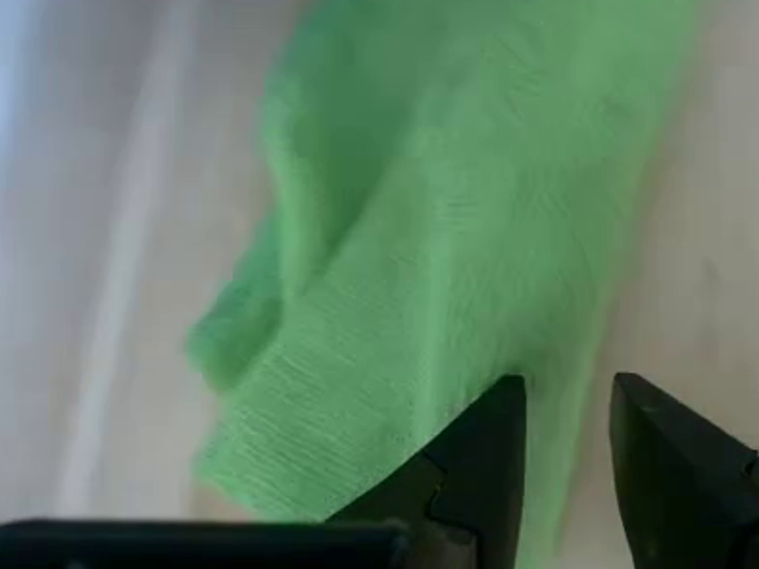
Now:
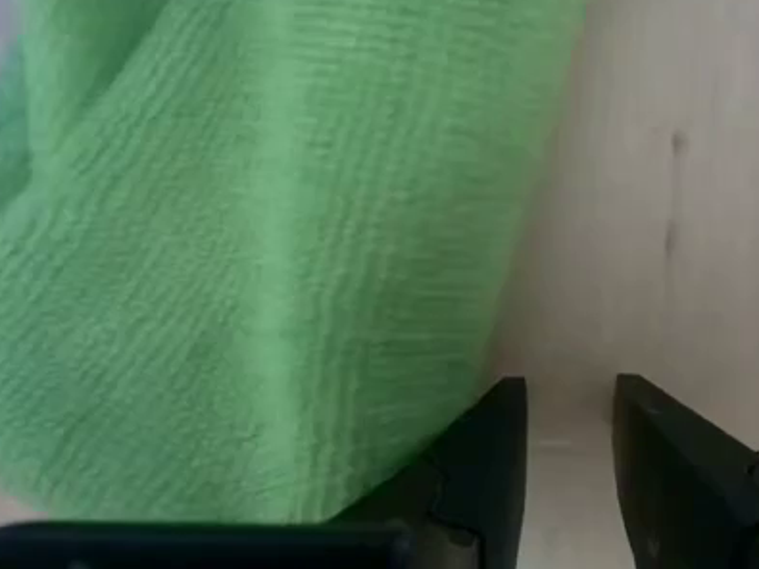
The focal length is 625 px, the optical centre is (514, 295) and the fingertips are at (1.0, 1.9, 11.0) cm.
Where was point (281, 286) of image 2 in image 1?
[433, 382]
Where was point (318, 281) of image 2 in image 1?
[455, 378]
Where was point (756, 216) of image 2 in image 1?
out of view
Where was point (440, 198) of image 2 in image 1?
[539, 318]
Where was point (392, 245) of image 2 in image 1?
[507, 352]
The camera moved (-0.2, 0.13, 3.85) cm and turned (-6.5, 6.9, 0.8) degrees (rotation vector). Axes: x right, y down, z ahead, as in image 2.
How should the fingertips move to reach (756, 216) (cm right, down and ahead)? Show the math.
In image 1: out of view, so can't triangulate
Depth ~ 11.4 cm
Right of the camera = (x - centre x) * depth / focal length = (756 - 514) * 11.4 / 625 = 4.4 cm
Down from the camera = (y - centre y) * depth / focal length = (216 - 295) * 11.4 / 625 = -1.4 cm
From the fingertips = (right, down, depth) - fingertips = (4.4, -1.4, 11.4) - (1.0, 1.9, 11.0) = (3.4, -3.3, 0.4) cm
Between the fingers? no
